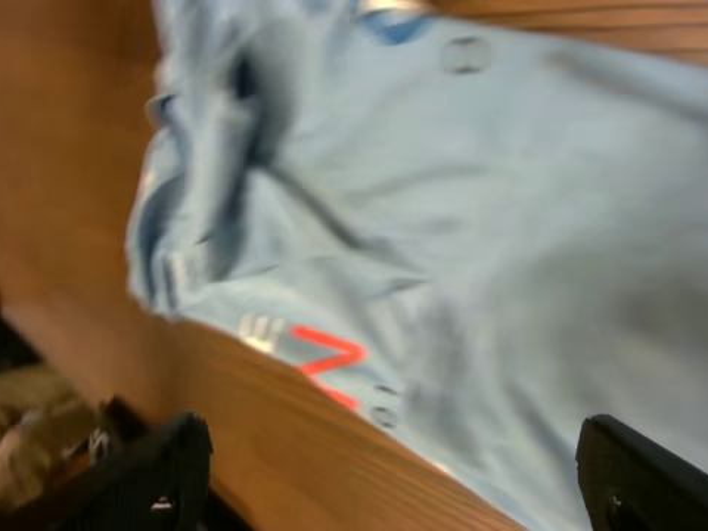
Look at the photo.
Report the depth value at the spot at (677, 427). Answer in millimetres. Answer in a sentence.
The spot at (677, 427) sits about 165 millimetres away.
Let me know whether the spot at (193, 67) is farther from the camera than 500 millimetres. (Y/N)
N.
The spot at (80, 31) to the spot at (250, 341), how far? Answer in millimetres. Answer in a sentence.
It comes to 308 millimetres.
Who's farther from the camera here, the spot at (409, 142) or the spot at (6, 87)? Answer in a sentence.
The spot at (6, 87) lies farther out.
Camera-wise, the spot at (250, 341) or the spot at (80, 31), which is closer? Tell me briefly.
The spot at (250, 341), by the look of it.
For this image, determine the depth of the spot at (412, 140). Answer in millimetres. Tell me briefly.
Somewhere near 216 millimetres.
The spot at (412, 140) from the spot at (6, 87), distance? Answer in millimetres. Tell me briefly.
About 556 millimetres, straight-line.
Between the spot at (193, 67) and the spot at (409, 142), how far is it? Answer in millimetres. Tell me briefly.
roughly 140 millimetres
